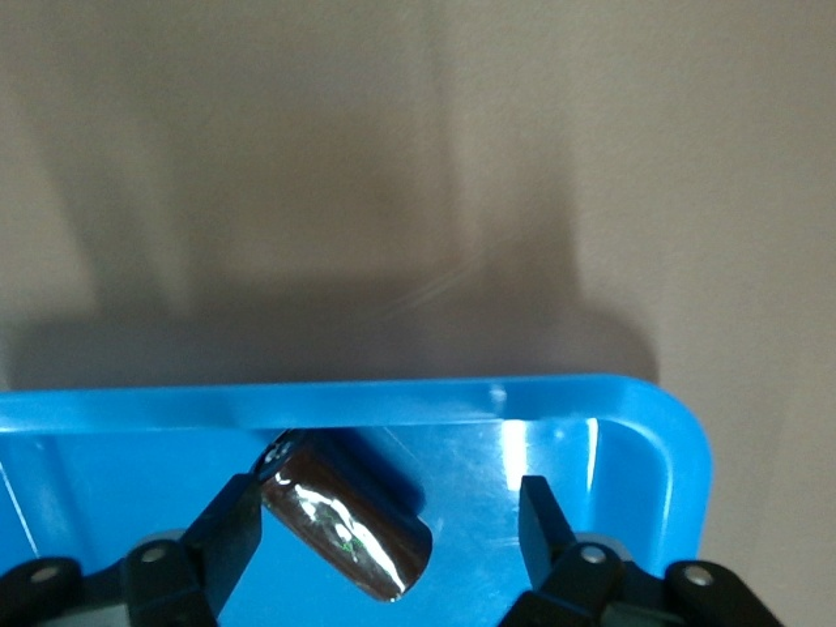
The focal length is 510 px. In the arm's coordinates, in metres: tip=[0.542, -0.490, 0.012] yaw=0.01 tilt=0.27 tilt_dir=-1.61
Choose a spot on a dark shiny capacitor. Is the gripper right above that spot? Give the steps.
Dark shiny capacitor: pixel (346, 529)
Where the gripper would land: (390, 510)
Gap right in the image ≈ -0.013 m
Gap up in the image ≈ -0.002 m
Image right, in the arm's axes = (cos(yaw), sin(yaw)) = (cos(0.01), sin(0.01)) = (1.000, 0.010)
Image up, in the arm's axes = (-sin(yaw), cos(yaw)) = (-0.010, 1.000)
Move = gap right × image right + gap up × image up = -0.013 × (1.000, 0.010) + (-0.002) × (-0.010, 1.000) = (-0.013, -0.002) m
Target = tip + move = (0.542, -0.490) + (-0.013, -0.002) = (0.529, -0.492) m
Length of the move = √((-0.013)² + (-0.002)²) = 0.013 m
Lined up (within 0.02 m)? 0.013 < 0.02, so yes
